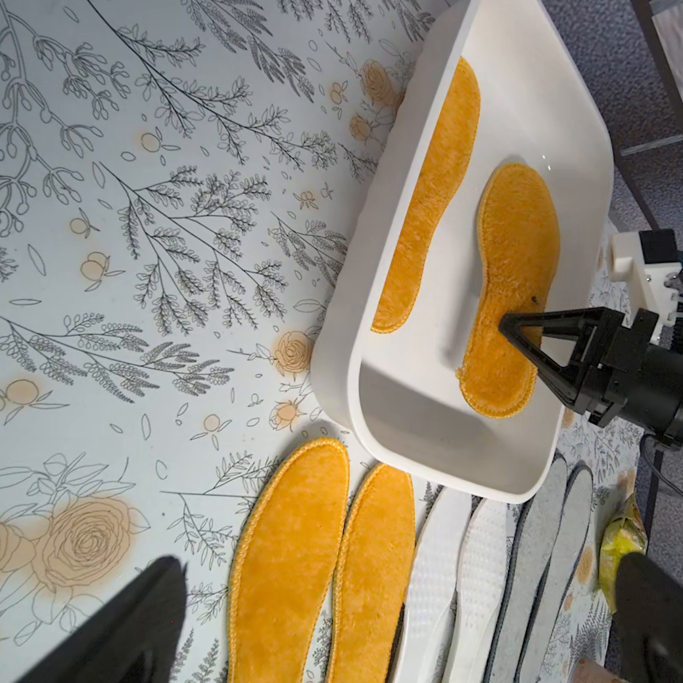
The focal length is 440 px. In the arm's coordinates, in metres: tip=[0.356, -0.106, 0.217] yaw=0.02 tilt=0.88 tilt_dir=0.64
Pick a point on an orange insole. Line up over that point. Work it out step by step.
Orange insole: pixel (517, 222)
Where the gripper would land: (137, 425)
Error right in the image ~ 0.315 m
Error up in the image ~ 0.139 m
Image right, in the arm's axes = (cos(yaw), sin(yaw)) = (cos(0.02), sin(0.02)) = (1.000, 0.020)
Image up, in the arm's axes = (-sin(yaw), cos(yaw)) = (-0.020, 1.000)
Move = error right * image right + error up * image up = 0.315 * (1.000, 0.020) + 0.139 * (-0.020, 1.000) = (0.312, 0.145) m
Target = tip + move = (0.356, -0.106) + (0.312, 0.145) = (0.668, 0.039) m
Distance to move = sqrt(0.312**2 + 0.145**2) = 0.344 m
Lined up to begin with (within 0.02 m)? 0.344 >= 0.02, so no
